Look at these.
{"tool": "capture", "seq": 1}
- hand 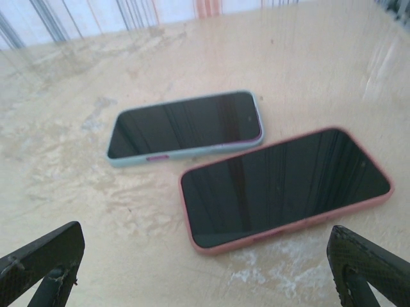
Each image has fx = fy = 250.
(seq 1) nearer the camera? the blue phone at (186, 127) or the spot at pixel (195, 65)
The blue phone at (186, 127), it seems.
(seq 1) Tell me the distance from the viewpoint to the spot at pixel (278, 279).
16.1cm, roughly.
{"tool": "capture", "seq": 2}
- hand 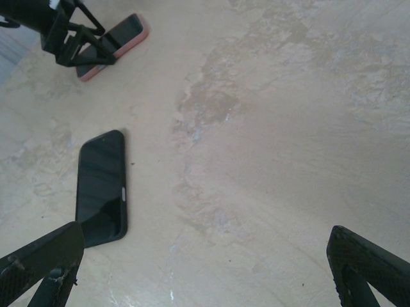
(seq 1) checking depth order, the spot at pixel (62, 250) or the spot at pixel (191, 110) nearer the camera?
The spot at pixel (62, 250) is nearer the lens.
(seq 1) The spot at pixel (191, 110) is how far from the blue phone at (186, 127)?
Around 2.3cm.
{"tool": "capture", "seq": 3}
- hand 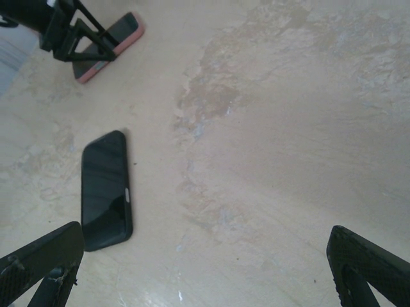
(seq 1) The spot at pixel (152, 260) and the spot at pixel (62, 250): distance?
roughly 11.0cm
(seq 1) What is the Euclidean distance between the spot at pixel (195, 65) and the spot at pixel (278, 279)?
Around 26.5cm.
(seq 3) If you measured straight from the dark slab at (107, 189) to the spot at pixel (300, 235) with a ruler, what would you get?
The distance is about 23.3cm.
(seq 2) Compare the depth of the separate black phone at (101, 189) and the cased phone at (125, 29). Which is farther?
That's the cased phone.
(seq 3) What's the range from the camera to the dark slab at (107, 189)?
The dark slab at (107, 189) sits about 32.1cm away.
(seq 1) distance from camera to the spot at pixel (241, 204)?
The camera is 18.6cm from the spot at pixel (241, 204).
